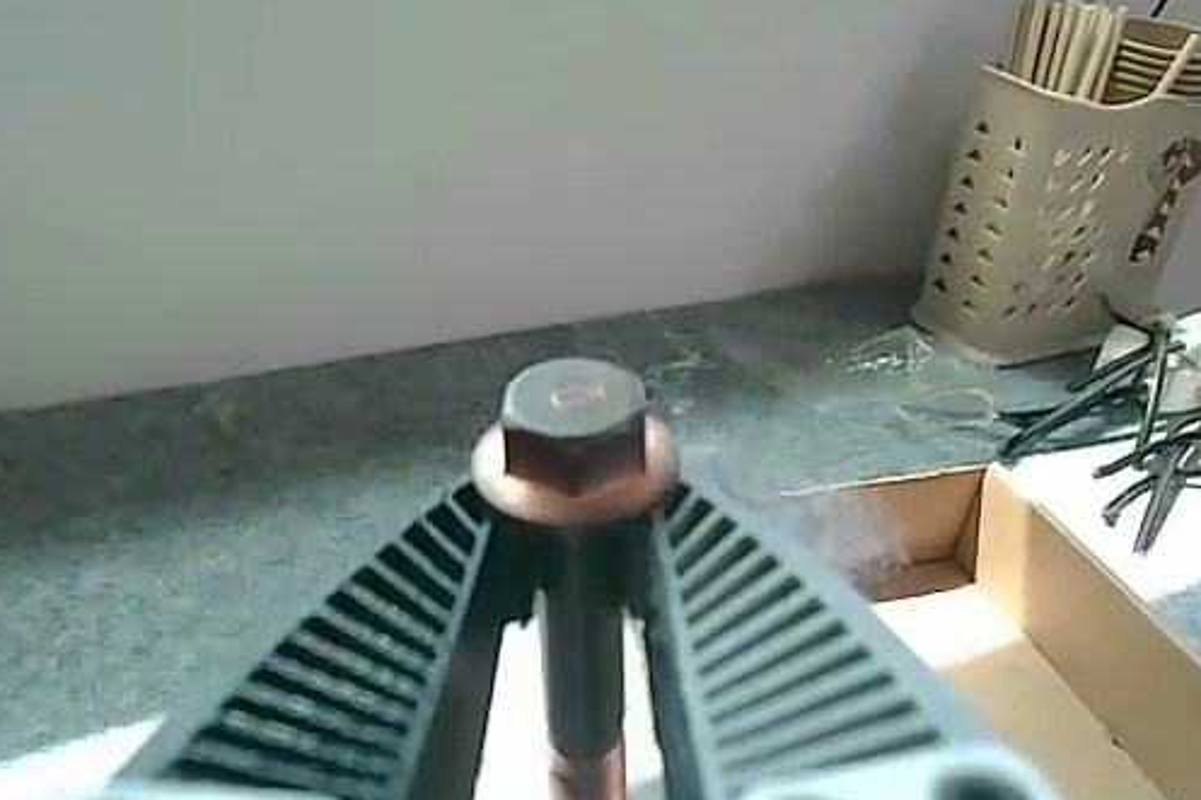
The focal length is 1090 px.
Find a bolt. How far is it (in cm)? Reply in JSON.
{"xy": [571, 414], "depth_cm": 11.7}
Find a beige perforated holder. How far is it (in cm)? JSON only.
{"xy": [1071, 194], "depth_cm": 60.5}
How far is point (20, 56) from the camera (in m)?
0.409
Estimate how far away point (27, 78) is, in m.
0.414
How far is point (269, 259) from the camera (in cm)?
49.8
